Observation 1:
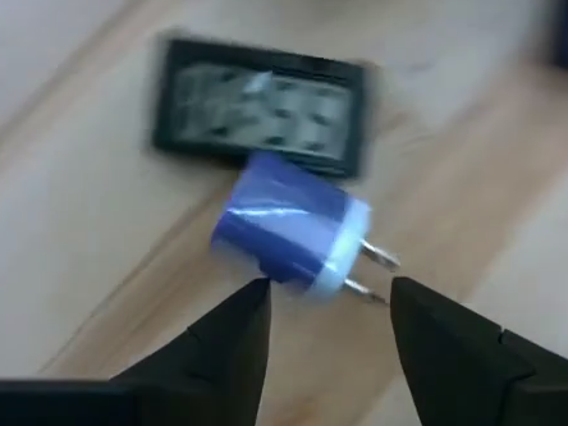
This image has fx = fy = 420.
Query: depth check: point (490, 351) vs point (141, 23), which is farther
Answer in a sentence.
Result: Of point (490, 351) and point (141, 23), the camera is farther from point (141, 23).
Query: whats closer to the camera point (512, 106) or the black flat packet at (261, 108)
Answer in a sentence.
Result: Depth-wise, of point (512, 106) and the black flat packet at (261, 108), the nearer is the black flat packet at (261, 108).
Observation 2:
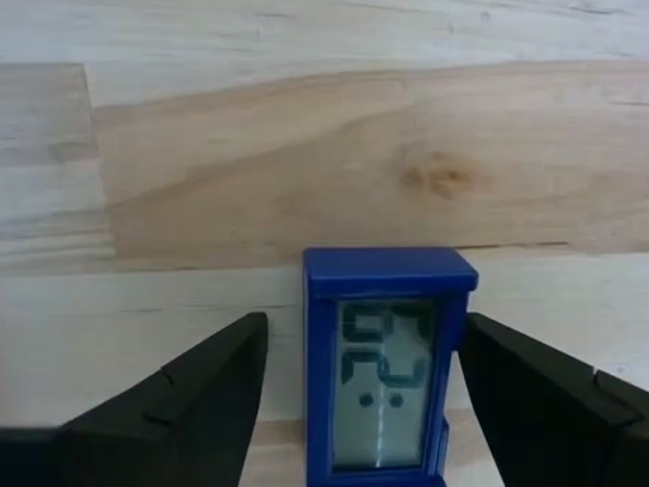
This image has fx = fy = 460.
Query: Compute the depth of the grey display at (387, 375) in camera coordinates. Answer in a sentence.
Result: The grey display at (387, 375) appears at a camera distance of 98 mm.
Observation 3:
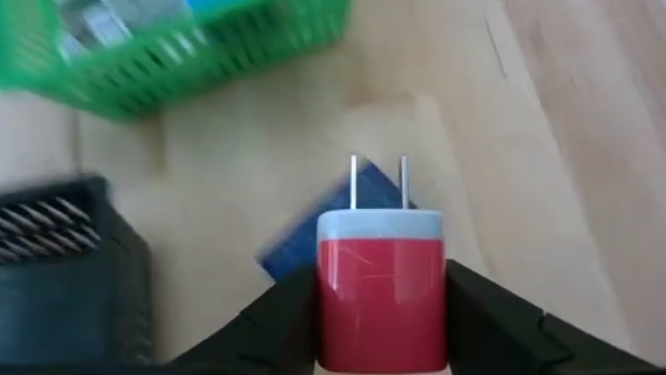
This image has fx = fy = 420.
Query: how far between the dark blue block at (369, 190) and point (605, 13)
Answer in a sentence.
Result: The real-world distance between the dark blue block at (369, 190) and point (605, 13) is approximately 146 mm.
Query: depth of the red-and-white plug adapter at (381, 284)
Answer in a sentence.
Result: From the lens, the red-and-white plug adapter at (381, 284) is about 85 mm away.
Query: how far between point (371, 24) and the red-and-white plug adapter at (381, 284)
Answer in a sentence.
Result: The real-world distance between point (371, 24) and the red-and-white plug adapter at (381, 284) is approximately 162 mm.
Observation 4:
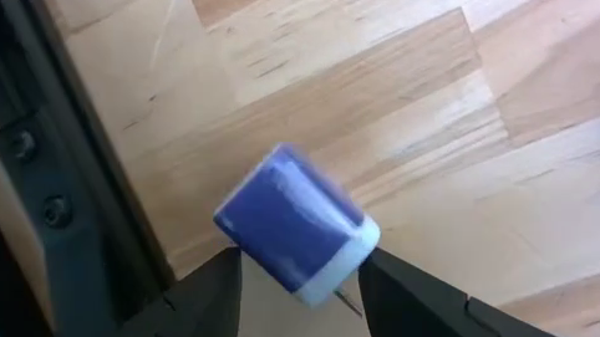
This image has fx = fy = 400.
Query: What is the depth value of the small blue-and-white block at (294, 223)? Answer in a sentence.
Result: The picture puts the small blue-and-white block at (294, 223) at a depth of 89 mm.
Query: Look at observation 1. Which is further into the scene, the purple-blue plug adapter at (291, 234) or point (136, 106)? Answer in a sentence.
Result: Of the pair the purple-blue plug adapter at (291, 234) and point (136, 106), the one farther out is point (136, 106).
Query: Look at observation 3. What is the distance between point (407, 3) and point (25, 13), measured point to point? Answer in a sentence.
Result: The actual distance between point (407, 3) and point (25, 13) is close to 170 mm.
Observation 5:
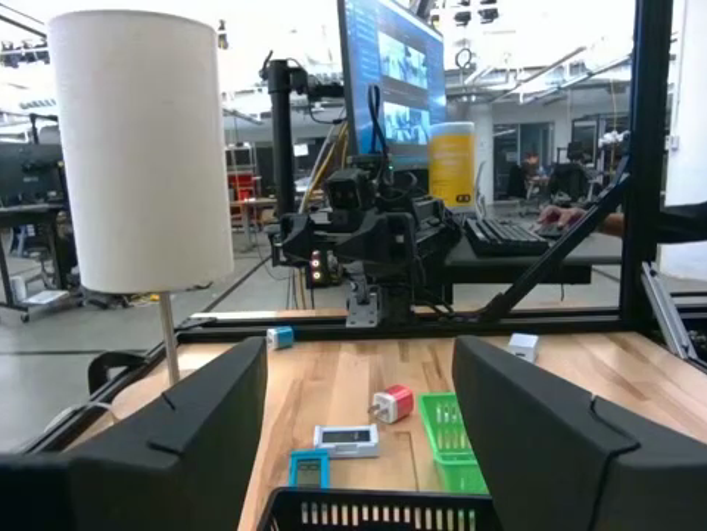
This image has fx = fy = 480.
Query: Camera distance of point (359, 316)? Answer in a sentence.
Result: The camera sees point (359, 316) at a depth of 795 mm.
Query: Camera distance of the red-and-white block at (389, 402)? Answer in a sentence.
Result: In this image, the depth of the red-and-white block at (389, 402) is roughly 512 mm.
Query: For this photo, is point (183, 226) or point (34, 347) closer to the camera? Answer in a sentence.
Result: The nearer to the camera, of point (183, 226) and point (34, 347), is point (183, 226).
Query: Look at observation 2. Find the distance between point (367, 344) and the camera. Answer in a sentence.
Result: The distance between the lens and point (367, 344) is 95 mm.
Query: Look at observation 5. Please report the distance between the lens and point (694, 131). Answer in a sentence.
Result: Looking through the camera, point (694, 131) is about 3495 mm away.
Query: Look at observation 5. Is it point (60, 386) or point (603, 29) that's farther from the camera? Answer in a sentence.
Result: Looking at point (60, 386) and point (603, 29), the one further back is point (603, 29).
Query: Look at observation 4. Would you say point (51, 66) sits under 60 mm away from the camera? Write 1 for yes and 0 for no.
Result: 0
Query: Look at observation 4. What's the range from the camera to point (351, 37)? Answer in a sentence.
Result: The range from the camera to point (351, 37) is 116 mm.
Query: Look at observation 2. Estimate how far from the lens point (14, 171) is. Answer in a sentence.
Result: The z-distance from the camera to point (14, 171) is 88 mm.
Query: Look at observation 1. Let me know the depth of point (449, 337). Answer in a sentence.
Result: Measured from the camera, point (449, 337) is 72 mm away.
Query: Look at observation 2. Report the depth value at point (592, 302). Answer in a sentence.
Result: The camera sees point (592, 302) at a depth of 107 mm.
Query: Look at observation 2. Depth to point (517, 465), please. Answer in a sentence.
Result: The depth at point (517, 465) is 79 mm.
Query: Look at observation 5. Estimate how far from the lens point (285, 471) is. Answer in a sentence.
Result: The z-distance from the camera to point (285, 471) is 427 mm.
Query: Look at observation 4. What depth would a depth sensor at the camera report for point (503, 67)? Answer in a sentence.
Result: Judging by eye, point (503, 67) is 115 mm from the camera.
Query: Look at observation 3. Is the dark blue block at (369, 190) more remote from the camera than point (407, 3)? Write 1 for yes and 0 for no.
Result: 0
